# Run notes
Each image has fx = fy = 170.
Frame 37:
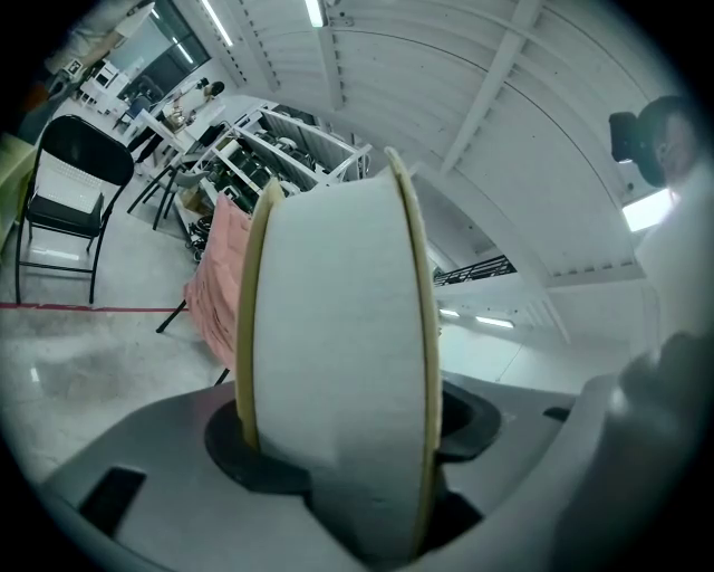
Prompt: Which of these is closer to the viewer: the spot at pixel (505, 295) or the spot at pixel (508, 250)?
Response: spot at pixel (508, 250)

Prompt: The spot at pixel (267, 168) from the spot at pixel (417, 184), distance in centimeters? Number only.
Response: 703

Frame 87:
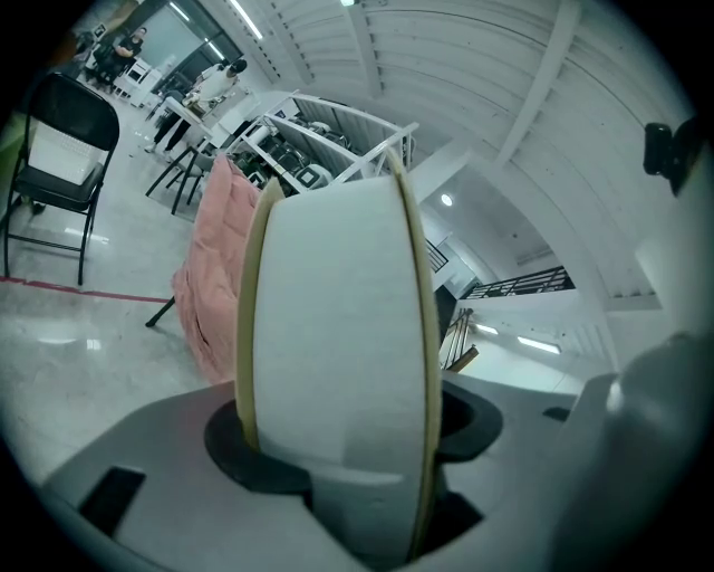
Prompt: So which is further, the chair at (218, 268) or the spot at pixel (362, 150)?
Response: spot at pixel (362, 150)

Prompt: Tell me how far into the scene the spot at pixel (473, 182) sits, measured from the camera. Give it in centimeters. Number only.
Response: 470

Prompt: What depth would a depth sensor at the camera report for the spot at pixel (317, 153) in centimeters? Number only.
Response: 154

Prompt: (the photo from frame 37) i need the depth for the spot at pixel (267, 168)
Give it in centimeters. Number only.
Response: 147

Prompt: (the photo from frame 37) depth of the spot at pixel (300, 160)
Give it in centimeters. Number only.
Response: 149

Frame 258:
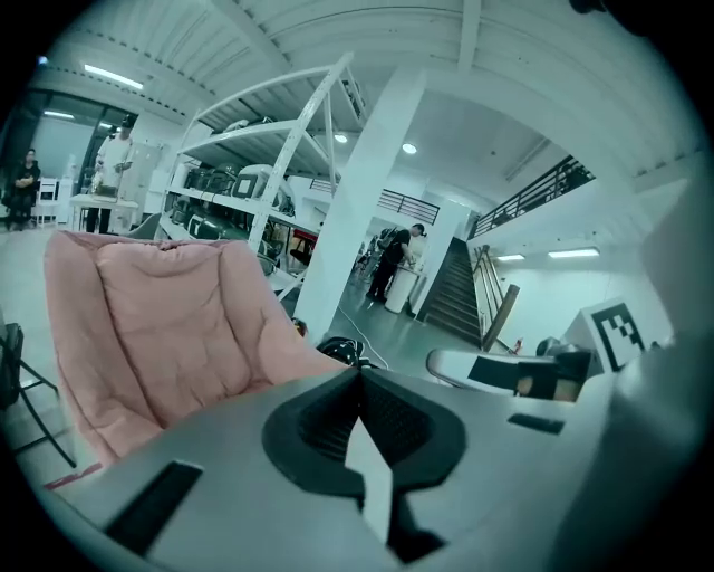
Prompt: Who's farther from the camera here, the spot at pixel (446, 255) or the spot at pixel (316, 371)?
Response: spot at pixel (446, 255)

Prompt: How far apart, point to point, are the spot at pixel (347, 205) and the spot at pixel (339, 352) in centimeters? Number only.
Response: 96

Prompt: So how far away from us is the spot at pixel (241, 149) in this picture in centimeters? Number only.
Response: 91

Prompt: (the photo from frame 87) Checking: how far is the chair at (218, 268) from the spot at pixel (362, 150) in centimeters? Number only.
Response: 203

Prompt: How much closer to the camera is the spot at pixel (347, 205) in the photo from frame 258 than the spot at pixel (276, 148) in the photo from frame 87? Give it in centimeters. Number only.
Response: 49

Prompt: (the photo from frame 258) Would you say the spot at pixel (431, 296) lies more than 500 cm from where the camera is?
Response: no

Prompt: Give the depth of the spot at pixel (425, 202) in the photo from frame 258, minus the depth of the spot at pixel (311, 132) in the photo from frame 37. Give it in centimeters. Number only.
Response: 480

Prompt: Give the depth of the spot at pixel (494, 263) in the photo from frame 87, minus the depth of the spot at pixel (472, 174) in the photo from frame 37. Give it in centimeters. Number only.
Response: 417

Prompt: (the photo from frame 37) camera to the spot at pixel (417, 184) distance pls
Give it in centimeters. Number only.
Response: 655

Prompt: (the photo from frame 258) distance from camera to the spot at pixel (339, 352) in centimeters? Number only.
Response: 108

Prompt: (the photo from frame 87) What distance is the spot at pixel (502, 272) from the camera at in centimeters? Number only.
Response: 557

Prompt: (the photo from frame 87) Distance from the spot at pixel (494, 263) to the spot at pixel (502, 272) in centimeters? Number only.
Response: 49

